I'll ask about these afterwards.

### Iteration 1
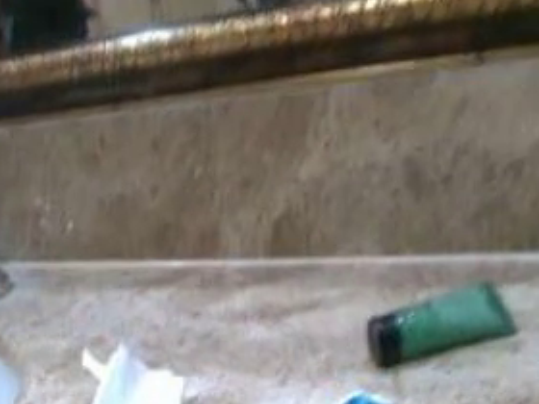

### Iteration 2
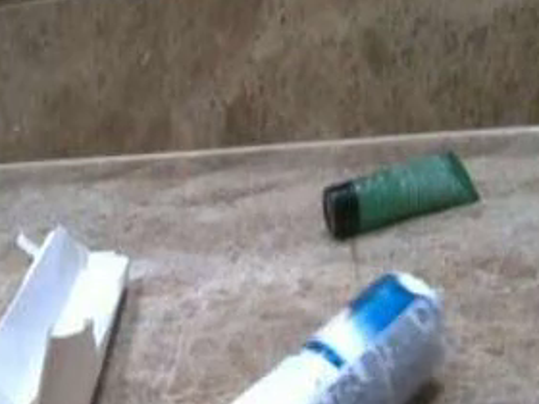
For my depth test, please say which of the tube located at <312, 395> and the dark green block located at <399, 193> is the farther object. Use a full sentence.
Comparing how far the tube located at <312, 395> and the dark green block located at <399, 193> are from the camera, the farther is the dark green block.
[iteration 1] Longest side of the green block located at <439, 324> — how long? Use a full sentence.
The longest measurement of the green block located at <439, 324> is around 0.099 metres.
